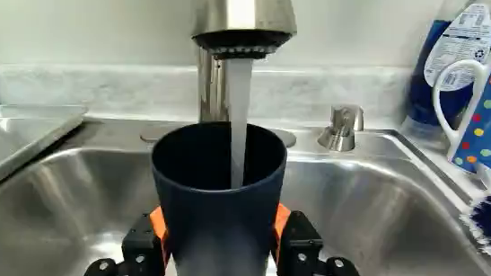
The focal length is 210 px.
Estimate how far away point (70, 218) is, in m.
0.364
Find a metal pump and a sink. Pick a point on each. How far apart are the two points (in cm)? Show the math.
Metal pump: at (338, 130), depth ≈ 32.4 cm
Sink: at (59, 237), depth ≈ 34.9 cm
Gap across the image ≈ 47.4 cm
Depth gap = 34.9 − 32.4 = 2.5 cm
Distance = √(gap across the image² + depth gap²) = √(47.4² + 2.5²) = 47.5 cm
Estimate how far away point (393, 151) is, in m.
0.320
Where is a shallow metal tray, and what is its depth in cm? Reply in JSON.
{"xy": [5, 146], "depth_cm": 34.7}
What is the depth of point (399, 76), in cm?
34.9
